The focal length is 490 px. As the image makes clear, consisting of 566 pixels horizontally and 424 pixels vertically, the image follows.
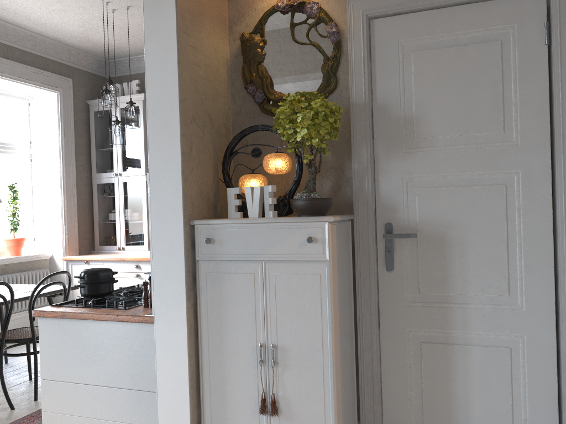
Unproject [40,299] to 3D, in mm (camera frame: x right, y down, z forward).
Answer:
(-3005, 999, 5582)

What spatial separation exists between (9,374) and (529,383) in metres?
4.09

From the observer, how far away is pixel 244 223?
208 centimetres

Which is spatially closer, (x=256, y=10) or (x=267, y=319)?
(x=267, y=319)

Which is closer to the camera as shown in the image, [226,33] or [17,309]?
[226,33]

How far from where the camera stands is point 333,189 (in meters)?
2.39

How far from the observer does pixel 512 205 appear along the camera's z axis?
211 cm

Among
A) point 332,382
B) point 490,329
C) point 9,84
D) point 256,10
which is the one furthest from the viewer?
point 9,84

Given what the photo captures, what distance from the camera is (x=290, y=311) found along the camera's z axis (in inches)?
79.8

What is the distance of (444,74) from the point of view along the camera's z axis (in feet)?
7.16

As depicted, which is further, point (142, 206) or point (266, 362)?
point (142, 206)

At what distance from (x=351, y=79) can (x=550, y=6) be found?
87cm

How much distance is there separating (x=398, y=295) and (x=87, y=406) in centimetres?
161

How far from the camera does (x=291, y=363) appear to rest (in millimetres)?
2031

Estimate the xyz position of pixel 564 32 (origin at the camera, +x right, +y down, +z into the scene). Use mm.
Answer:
(1056, -729, 1989)

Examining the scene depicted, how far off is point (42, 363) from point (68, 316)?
322 millimetres

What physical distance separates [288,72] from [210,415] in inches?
65.2

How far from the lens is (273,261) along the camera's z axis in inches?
80.6

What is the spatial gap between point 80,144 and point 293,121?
4.78m

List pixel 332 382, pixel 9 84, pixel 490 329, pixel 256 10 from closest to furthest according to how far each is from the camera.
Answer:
pixel 332 382 → pixel 490 329 → pixel 256 10 → pixel 9 84

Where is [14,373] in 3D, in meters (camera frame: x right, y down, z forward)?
(-2.47, 1.38, 4.17)

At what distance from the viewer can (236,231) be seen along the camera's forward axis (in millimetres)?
2098

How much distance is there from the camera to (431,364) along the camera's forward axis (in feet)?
7.30
